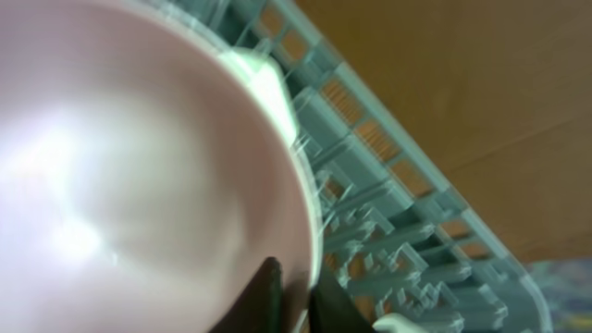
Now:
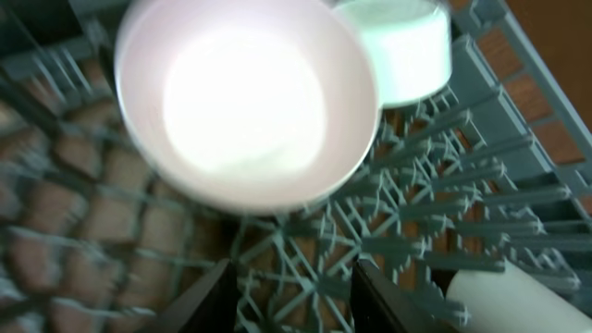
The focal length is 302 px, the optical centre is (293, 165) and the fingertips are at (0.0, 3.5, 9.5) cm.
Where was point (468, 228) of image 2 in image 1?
[359, 287]
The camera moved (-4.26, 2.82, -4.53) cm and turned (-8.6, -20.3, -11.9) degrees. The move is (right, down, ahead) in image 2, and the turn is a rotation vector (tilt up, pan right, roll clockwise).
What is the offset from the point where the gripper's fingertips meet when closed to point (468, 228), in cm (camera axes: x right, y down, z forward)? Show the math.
Match in image 1: (359, 287)
Lens distortion: small
Corrected for the turn = (359, 287) rotated by (8.6, 20.3, 11.9) degrees = (452, 273)
Disparity in y = 273 - 228 = 45 px
Pixels from centre = 273 - 165 = 108 px
Depth = (focal length × move down - pixels from centre × move ahead) / disparity = (302 × 2.82 - 108 × (-4.53)) / 45 = (851.64 - (-489.24)) / 45 = 1340.88 / 45 = 29.8 cm
Right of the camera ≈ 17.5 cm
Down from the camera ≈ 6.3 cm
From the fingertips = (right, down, depth) - fingertips = (17.5, 6.3, 29.8) - (0.0, 3.5, 9.5) = (17.5, 2.8, 20.3) cm
Between the fingers? no
